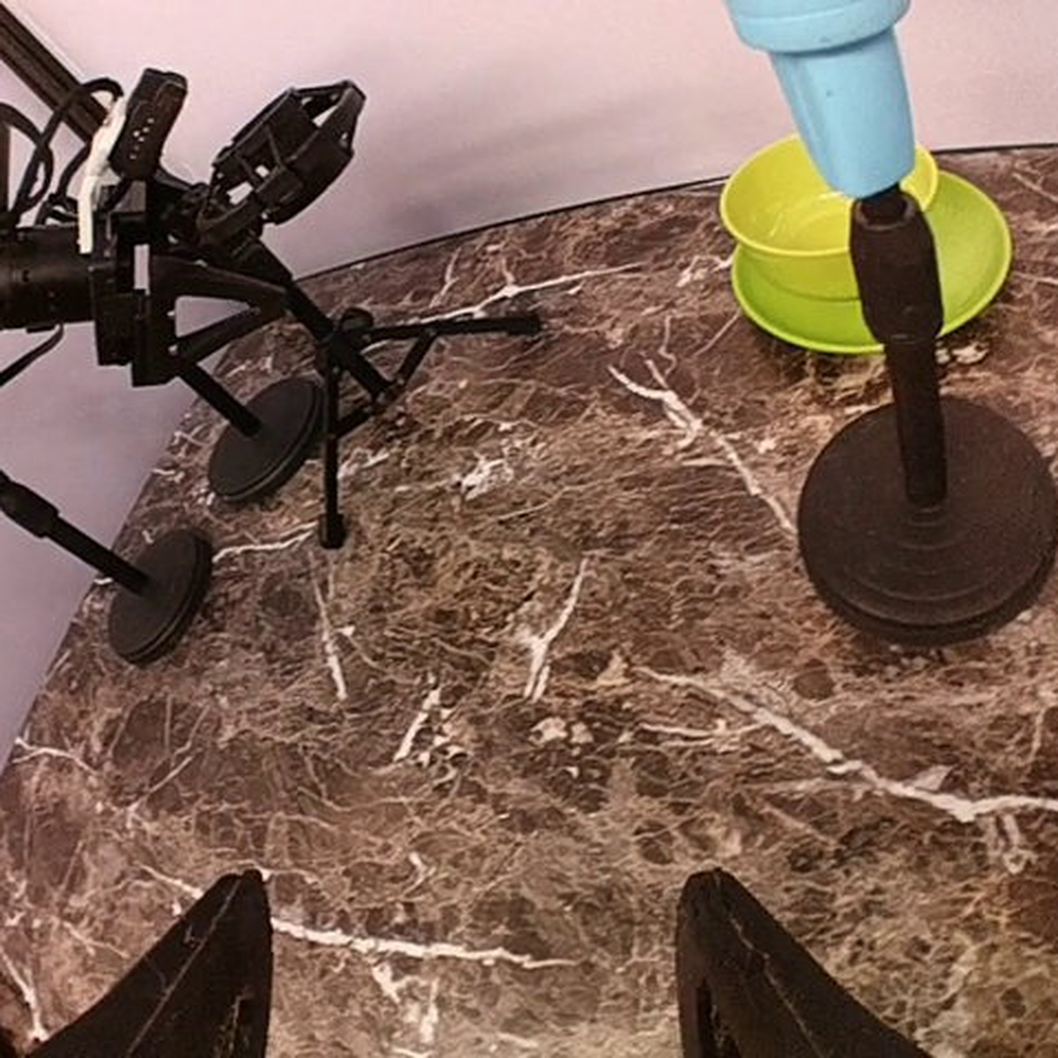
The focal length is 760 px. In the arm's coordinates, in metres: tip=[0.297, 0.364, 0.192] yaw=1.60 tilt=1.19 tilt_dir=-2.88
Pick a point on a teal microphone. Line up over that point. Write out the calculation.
Teal microphone: at (836, 60)
Spot straight below the gripper: (749, 972)
Offset right in the image ≈ 0.091 m
Offset up in the image ≈ 0.100 m
Image right, in the arm's axes = (cos(yaw), sin(yaw)) = (cos(1.60), sin(1.60)) = (-0.029, 1.000)
Image up, in the arm's axes = (-sin(yaw), cos(yaw)) = (-1.000, -0.029)
Move = offset right × image right + offset up × image up = 0.091 × (-0.029, 1.000) + 0.100 × (-1.000, -0.029) = (-0.103, 0.088) m
Target = tip + move = (0.297, 0.364) + (-0.103, 0.088) = (0.194, 0.452) m
Length of the move = √((-0.103)² + 0.088²) = 0.135 m
Already lined up (within 0.02 m)? 0.135 ≥ 0.02, so no
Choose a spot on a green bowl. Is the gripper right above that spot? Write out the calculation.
Green bowl: at (783, 210)
Spot straight below the gripper: (749, 972)
Offset right in the image ≈ 0.112 m
Offset up in the image ≈ 0.346 m
Image right, in the arm's axes = (cos(yaw), sin(yaw)) = (cos(1.60), sin(1.60)) = (-0.029, 1.000)
Image up, in the arm's axes = (-sin(yaw), cos(yaw)) = (-1.000, -0.029)
Move = offset right × image right + offset up × image up = 0.112 × (-0.029, 1.000) + 0.346 × (-1.000, -0.029) = (-0.349, 0.102) m
Target = tip + move = (0.297, 0.364) + (-0.349, 0.102) = (-0.052, 0.466) m
Length of the move = √((-0.349)² + 0.102²) = 0.364 m
Lined up (within 0.02 m)? 0.364 ≥ 0.02, so no
